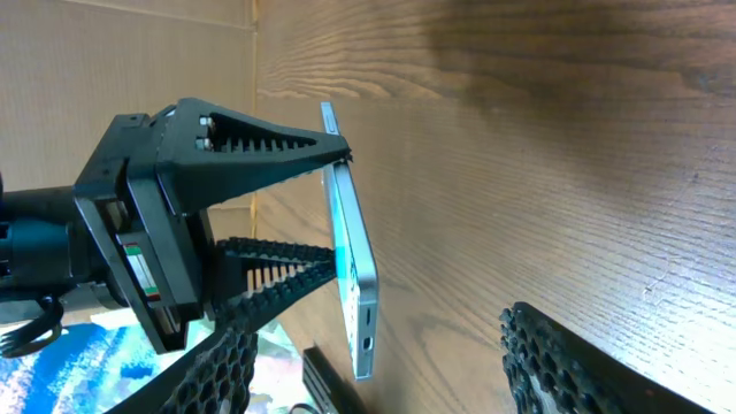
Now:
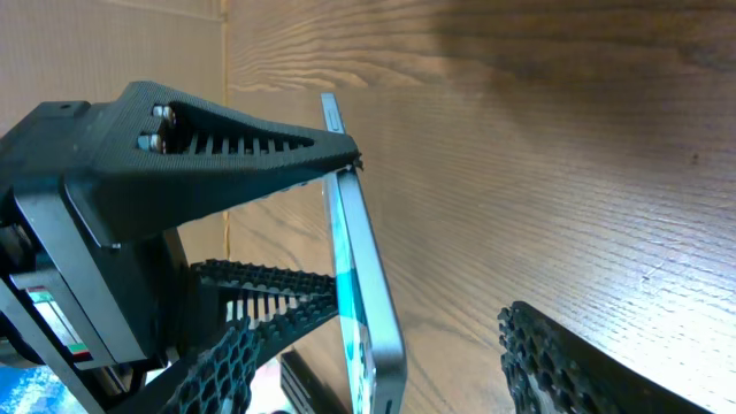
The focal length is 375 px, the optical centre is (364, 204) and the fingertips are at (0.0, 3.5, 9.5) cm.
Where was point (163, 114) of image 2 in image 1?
[207, 123]
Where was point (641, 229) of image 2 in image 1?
[644, 242]
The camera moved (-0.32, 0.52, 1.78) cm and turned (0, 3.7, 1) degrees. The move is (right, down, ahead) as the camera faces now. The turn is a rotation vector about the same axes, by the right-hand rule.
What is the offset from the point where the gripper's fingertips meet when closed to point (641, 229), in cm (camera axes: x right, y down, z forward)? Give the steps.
Same point in image 1: (644, 242)
Lens distortion: small
Without the rotation = (644, 242) rotated by (0, -3.7, -1) degrees = (609, 236)
Disparity in x = 609 - 641 = -32 px
Pixels from centre = 609 - 364 = 245 px
Depth = (focal length × move right - pixels from centre × move ahead) / disparity = (375 × (-0.32) - 245 × 1.78) / (-32) = (-120 - 436.1) / (-32) = -556.1 / (-32) = 17.4 cm
Right of the camera ≈ 13.0 cm
Down from the camera ≈ 1.2 cm
Offset = (right, down, depth) - fingertips = (13.0, 1.2, 17.4) - (0.0, 3.5, 9.5) = (13.0, -2.3, 7.9) cm
Would the fingertips close on that exact spot? no
